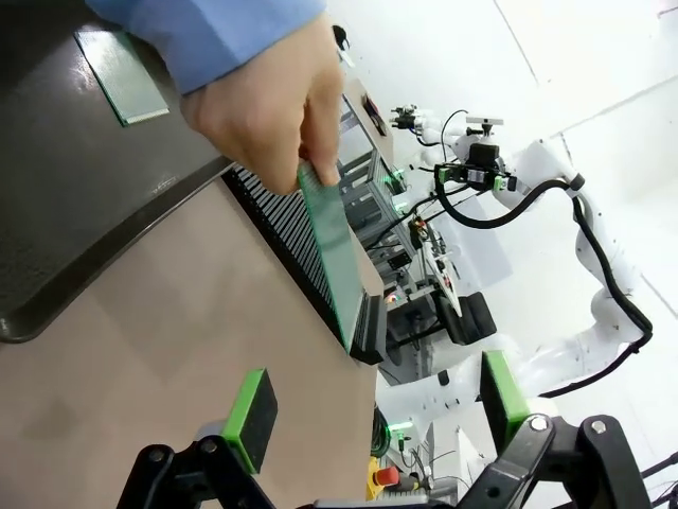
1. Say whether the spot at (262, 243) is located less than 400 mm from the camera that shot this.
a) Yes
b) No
b
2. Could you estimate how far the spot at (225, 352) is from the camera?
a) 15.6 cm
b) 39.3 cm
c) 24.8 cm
b
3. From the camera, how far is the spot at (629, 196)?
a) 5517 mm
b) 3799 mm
b
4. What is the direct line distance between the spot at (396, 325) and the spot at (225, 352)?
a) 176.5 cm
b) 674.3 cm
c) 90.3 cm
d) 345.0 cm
d
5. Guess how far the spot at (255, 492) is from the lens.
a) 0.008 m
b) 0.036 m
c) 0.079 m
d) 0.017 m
c
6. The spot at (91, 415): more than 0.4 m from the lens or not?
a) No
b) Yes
a
